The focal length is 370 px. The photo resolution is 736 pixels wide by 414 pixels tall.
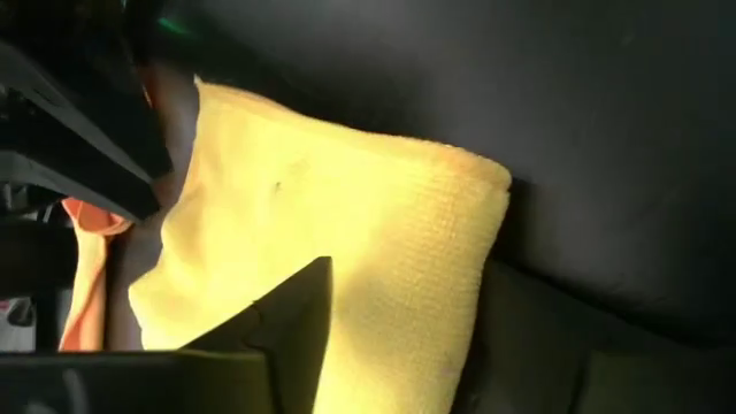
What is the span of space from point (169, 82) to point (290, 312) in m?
0.275

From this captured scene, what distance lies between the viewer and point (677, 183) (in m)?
0.077

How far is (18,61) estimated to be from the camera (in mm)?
129

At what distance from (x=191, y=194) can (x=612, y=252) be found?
189 millimetres

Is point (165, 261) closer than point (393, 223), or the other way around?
point (393, 223)

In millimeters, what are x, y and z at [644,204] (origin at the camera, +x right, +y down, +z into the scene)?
(60, -2, 80)

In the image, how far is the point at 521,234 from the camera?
98 millimetres

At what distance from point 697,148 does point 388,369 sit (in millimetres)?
87

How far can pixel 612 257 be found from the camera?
8.4 centimetres

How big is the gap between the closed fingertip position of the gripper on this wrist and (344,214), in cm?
2.7

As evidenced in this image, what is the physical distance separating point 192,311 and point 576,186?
0.550ft

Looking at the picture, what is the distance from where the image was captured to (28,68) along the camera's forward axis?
13.0 cm

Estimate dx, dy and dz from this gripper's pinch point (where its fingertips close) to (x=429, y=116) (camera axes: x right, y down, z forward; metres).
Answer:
(0.009, -0.050, 0.011)

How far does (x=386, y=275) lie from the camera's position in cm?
10.2

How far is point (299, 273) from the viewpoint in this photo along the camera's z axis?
9.2 centimetres

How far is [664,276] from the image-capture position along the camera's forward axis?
0.077 meters

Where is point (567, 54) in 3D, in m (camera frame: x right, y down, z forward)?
(0.050, -0.040, 0.094)

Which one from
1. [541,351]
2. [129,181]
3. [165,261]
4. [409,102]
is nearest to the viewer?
[541,351]

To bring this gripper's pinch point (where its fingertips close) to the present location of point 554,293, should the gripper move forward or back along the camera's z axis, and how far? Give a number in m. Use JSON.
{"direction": "back", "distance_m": 0.031}

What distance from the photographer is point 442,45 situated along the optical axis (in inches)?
4.71

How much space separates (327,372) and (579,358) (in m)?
0.074

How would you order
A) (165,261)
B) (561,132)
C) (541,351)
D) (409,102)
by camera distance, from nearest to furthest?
(541,351), (561,132), (409,102), (165,261)

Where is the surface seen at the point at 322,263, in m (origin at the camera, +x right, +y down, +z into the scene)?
(-0.013, 0.014, 0.099)

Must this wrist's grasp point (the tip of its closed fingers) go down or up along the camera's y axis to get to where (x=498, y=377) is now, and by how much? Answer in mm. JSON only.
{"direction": "down", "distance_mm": 25}

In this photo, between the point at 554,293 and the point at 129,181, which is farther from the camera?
the point at 129,181
